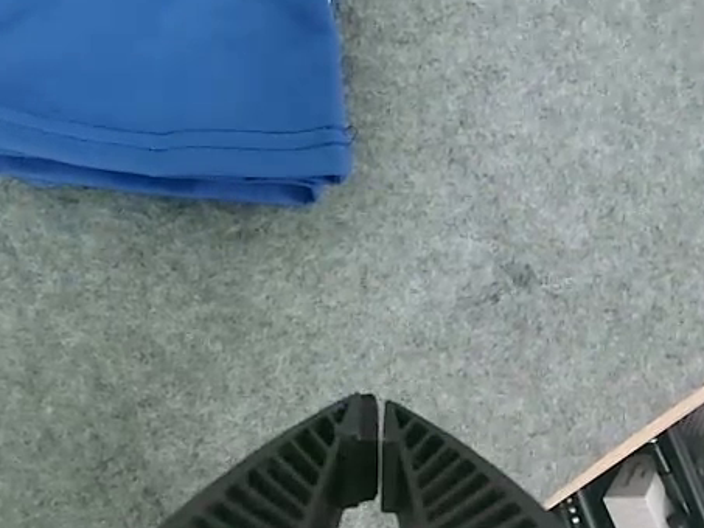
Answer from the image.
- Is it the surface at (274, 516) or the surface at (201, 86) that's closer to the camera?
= surface at (274, 516)
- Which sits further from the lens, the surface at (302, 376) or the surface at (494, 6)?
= surface at (494, 6)
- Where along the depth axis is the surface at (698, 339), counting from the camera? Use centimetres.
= 36.3
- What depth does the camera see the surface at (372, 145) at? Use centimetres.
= 31.6
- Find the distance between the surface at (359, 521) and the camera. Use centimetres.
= 28.2
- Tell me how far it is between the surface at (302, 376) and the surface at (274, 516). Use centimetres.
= 19.6
